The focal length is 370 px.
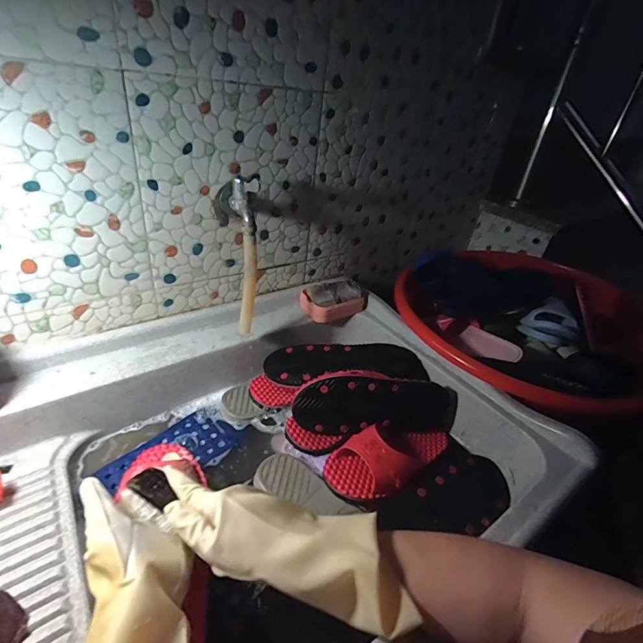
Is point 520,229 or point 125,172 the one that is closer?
point 125,172

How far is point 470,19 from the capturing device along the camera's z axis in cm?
66.9

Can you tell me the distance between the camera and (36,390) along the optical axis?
512 millimetres

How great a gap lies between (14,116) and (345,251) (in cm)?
56.7

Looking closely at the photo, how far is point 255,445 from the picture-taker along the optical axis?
1.970ft

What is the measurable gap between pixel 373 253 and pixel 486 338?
1.035 ft

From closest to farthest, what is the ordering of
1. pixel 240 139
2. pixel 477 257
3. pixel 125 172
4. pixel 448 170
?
pixel 125 172 < pixel 240 139 < pixel 448 170 < pixel 477 257

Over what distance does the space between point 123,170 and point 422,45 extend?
21.38 inches

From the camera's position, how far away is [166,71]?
460 millimetres

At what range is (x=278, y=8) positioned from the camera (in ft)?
1.619

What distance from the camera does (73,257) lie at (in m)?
0.507

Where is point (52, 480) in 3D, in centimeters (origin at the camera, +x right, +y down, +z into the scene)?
(-34.4, 20.3, 47.4)

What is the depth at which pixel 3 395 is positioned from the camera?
1.633 feet

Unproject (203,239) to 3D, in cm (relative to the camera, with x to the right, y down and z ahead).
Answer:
(-19.3, -13.4, 60.6)

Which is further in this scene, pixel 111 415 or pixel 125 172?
pixel 111 415

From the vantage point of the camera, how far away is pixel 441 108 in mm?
769

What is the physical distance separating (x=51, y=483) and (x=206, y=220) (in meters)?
0.418

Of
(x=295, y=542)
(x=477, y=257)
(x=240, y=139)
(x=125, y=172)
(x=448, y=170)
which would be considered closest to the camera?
(x=295, y=542)

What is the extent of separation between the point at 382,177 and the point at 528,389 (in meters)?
0.487

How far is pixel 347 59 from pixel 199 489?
0.641 metres

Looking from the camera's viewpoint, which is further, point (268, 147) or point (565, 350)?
point (565, 350)

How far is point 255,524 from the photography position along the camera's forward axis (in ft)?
1.113

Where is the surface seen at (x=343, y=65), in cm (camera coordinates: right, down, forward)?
(3.5, -40.4, 58.4)
